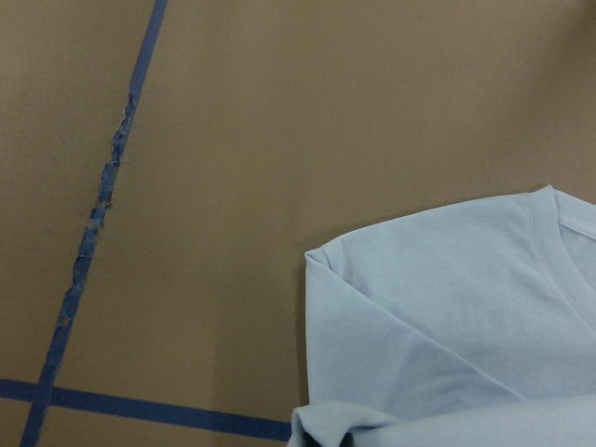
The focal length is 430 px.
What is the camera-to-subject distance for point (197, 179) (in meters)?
0.289

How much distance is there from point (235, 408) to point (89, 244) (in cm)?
13.6

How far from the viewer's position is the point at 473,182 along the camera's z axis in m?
0.294

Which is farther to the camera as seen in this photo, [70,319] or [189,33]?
[189,33]

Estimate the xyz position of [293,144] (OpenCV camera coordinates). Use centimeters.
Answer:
(-0.3, -5.6, 29.9)

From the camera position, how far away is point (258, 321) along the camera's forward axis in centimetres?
26.2

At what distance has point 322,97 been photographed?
0.311 m

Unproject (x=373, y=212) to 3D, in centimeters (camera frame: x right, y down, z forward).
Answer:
(5.0, -0.9, 28.6)

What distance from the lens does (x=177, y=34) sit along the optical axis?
32.4 centimetres

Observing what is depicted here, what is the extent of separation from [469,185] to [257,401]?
19.5 cm

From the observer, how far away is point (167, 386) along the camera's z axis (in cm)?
25.0

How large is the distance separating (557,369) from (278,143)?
22.4 centimetres

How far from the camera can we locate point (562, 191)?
0.965 feet

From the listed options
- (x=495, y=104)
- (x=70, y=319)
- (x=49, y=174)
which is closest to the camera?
(x=70, y=319)

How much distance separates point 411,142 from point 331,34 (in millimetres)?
105

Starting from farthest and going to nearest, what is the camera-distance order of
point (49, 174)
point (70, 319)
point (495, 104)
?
1. point (495, 104)
2. point (49, 174)
3. point (70, 319)

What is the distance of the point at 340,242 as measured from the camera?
27.7cm

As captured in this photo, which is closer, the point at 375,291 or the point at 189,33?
the point at 375,291

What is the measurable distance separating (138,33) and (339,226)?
0.211 metres

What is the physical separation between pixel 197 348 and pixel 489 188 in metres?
0.216

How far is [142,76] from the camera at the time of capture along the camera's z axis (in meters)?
0.312

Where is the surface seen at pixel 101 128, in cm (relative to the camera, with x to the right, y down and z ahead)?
(-13.6, -6.7, 29.9)

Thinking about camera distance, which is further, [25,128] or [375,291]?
[25,128]
